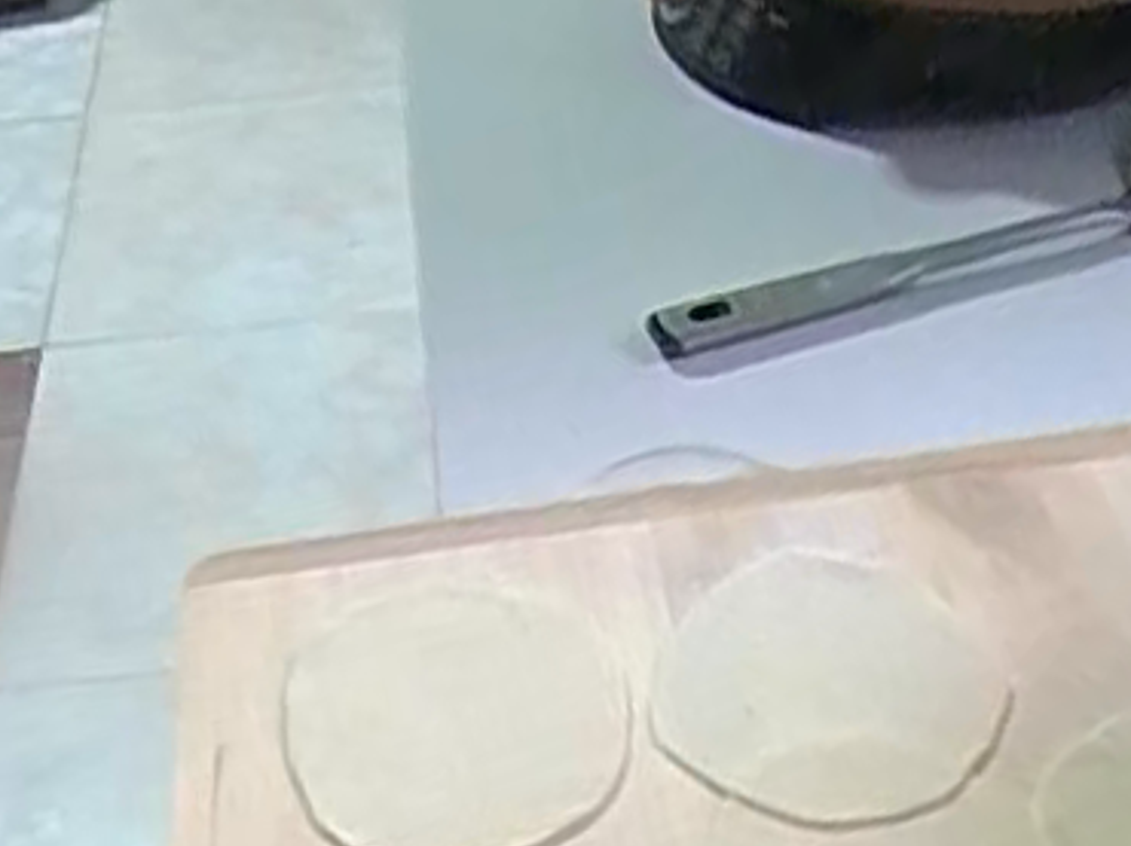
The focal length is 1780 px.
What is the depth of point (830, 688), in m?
0.56
